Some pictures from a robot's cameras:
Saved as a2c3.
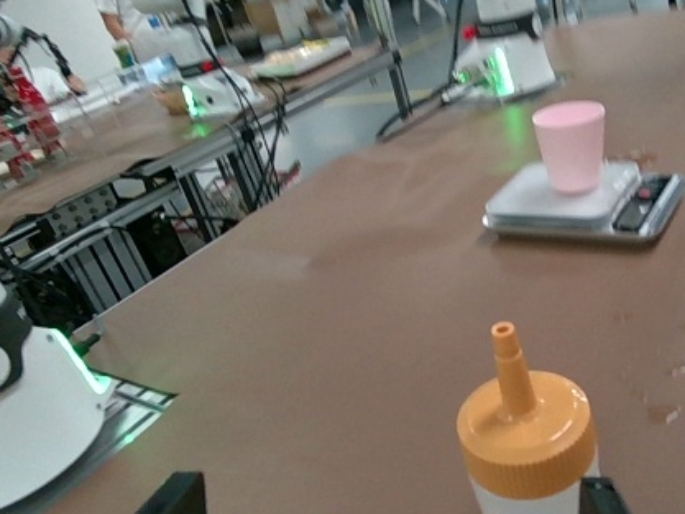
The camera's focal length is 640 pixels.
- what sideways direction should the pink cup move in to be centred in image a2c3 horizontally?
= left
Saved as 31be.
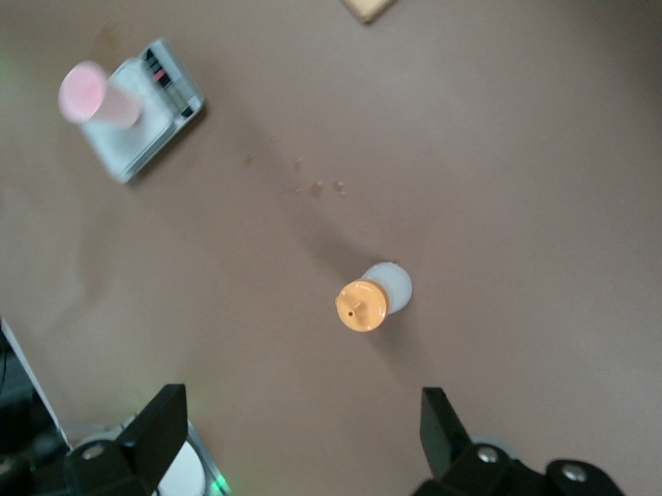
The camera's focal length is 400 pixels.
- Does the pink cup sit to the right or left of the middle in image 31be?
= left
